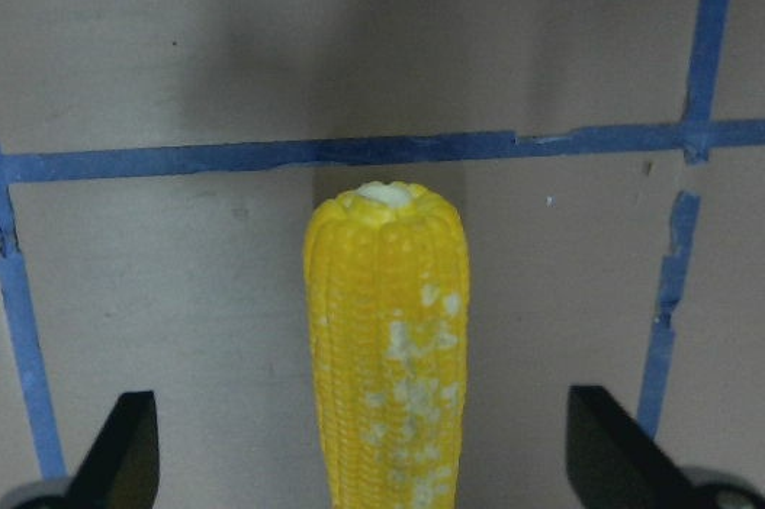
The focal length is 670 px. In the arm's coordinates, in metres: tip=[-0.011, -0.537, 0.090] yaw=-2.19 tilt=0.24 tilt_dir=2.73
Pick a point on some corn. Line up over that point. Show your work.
Corn: pixel (385, 251)
Spot straight below the gripper: (341, 317)
Error right in the picture: about 0.013 m
Error up in the picture: about 0.020 m
Picture right, in the arm's axes = (cos(yaw), sin(yaw)) = (cos(-2.19), sin(-2.19)) = (-0.580, -0.814)
Picture up, in the arm's axes = (-sin(yaw), cos(yaw)) = (0.814, -0.580)
Move = error right * picture right + error up * picture up = 0.013 * (-0.580, -0.814) + 0.020 * (0.814, -0.580) = (0.009, -0.022) m
New position = tip + move = (-0.011, -0.537) + (0.009, -0.022) = (-0.002, -0.559) m
Distance to move = sqrt(0.009^2 + (-0.022)^2) = 0.024 m
Already lined up (within 0.02 m)? 0.024 >= 0.02, so no
